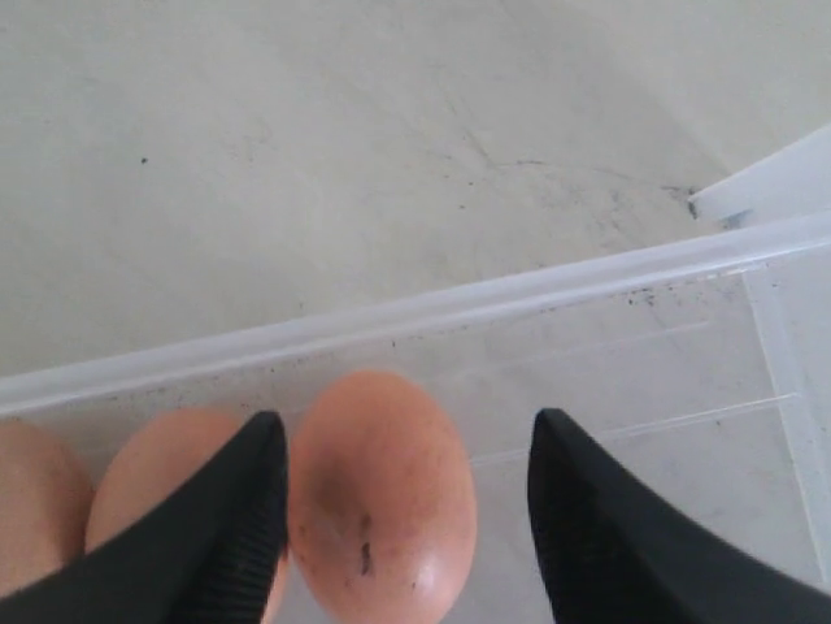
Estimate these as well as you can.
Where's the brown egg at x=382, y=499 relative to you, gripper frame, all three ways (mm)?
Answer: 6 mm to the left, 12 mm down and 3 mm forward
